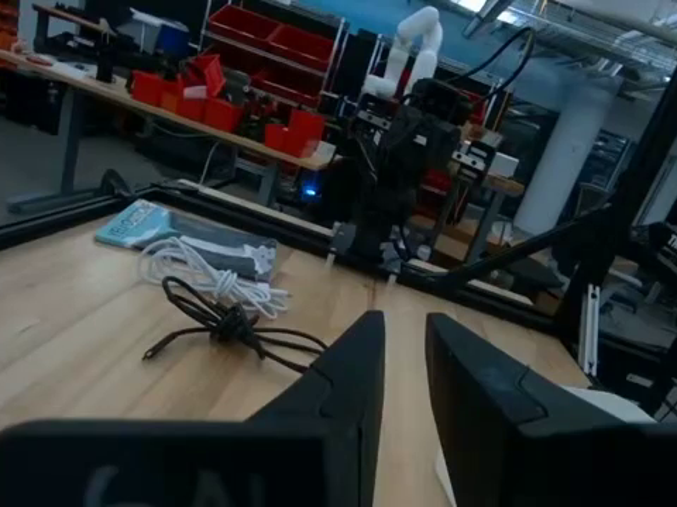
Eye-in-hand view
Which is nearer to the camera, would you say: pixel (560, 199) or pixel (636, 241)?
Pixel (636, 241)

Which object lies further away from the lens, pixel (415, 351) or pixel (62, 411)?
Pixel (415, 351)

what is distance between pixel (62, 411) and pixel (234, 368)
14.0 cm

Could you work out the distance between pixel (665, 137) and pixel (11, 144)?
444.3 cm

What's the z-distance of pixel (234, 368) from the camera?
42.4 cm

